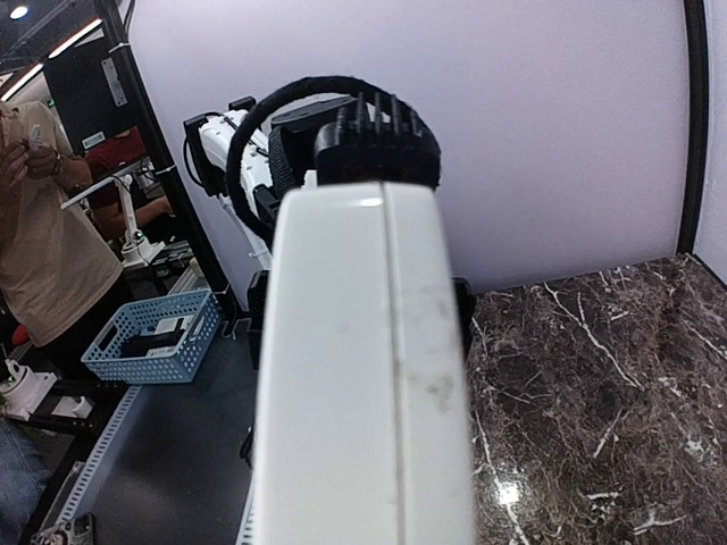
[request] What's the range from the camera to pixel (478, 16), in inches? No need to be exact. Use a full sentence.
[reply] The estimated depth of pixel (478, 16) from the camera is 19 in.
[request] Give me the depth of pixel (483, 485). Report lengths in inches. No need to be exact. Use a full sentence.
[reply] From the viewpoint of this photo, pixel (483, 485) is 16 in away.
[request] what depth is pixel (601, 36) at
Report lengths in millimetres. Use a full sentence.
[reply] The camera sees pixel (601, 36) at a depth of 473 mm.
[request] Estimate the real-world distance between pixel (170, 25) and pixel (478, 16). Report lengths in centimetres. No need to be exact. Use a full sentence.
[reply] The distance from pixel (170, 25) to pixel (478, 16) is 51 cm.
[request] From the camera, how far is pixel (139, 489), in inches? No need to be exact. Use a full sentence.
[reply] The camera is separated from pixel (139, 489) by 3 in.
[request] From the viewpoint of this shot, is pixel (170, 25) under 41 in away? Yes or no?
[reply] Yes
